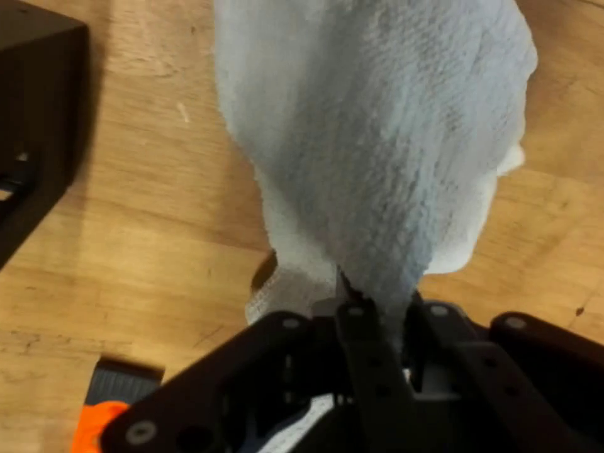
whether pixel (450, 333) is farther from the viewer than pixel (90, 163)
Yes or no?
no
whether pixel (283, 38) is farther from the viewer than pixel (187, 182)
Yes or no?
no
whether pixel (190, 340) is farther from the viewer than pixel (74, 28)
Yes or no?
yes
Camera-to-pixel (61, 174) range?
Around 20.0 cm.
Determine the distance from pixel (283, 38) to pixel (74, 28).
They're about 8.3 cm apart.
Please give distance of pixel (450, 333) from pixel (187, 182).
Estimated: 15.0 cm.
